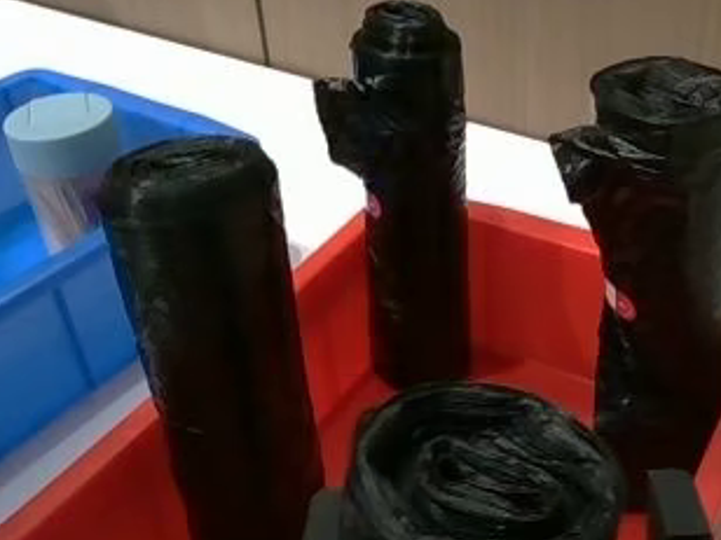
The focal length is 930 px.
viewer distance to pixel 408,237 = 35.0cm
viewer distance to pixel 694,426 = 31.2cm
pixel 349,407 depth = 39.1cm
nearest to cam (pixel 600,167|pixel 478,501) = pixel 478,501
pixel 380,38 camera distance = 31.7cm
